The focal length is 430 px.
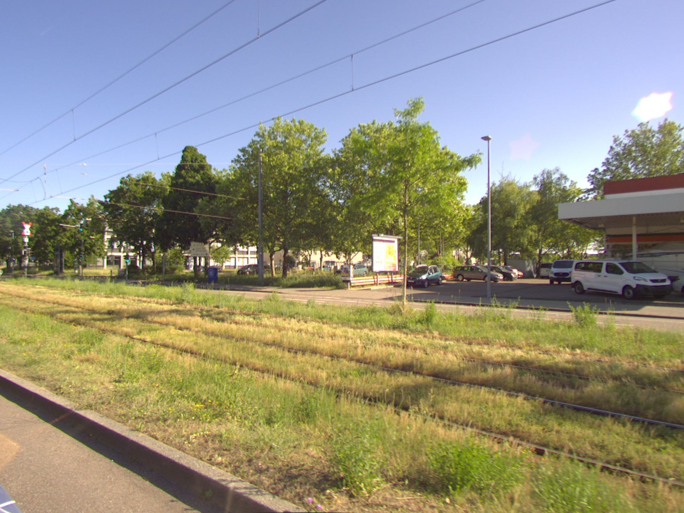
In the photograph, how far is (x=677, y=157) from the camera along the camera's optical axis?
57.6 m

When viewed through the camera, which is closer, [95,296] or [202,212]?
[95,296]

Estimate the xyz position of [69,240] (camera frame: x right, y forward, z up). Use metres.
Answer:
(-43.46, 64.90, 2.44)

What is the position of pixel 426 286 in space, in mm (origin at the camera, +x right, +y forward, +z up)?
(6316, 32684, -2163)

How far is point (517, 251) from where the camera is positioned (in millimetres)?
51780

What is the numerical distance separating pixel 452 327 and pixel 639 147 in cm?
5627

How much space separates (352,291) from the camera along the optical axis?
31237 millimetres

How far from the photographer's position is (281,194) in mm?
37402

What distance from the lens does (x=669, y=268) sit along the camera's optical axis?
2543 centimetres

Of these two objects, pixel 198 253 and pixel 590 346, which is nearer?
pixel 590 346

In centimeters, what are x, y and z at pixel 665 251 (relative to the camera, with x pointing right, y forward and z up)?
(1828, 2568, 28)

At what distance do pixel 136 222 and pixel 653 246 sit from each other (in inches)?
2035

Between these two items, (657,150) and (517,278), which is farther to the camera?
(657,150)

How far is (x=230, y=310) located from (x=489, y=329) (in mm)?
8752

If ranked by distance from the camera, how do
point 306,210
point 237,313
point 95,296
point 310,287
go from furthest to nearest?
1. point 306,210
2. point 310,287
3. point 95,296
4. point 237,313

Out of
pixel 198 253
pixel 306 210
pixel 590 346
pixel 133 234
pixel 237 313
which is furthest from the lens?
pixel 133 234

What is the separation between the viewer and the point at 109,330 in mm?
10616

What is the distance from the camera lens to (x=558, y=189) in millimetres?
55072

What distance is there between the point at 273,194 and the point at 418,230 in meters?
14.9

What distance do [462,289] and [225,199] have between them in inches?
842

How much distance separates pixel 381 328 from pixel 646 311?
1353cm

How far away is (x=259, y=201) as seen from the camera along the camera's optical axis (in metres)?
37.9

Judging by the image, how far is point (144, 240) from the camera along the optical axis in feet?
164
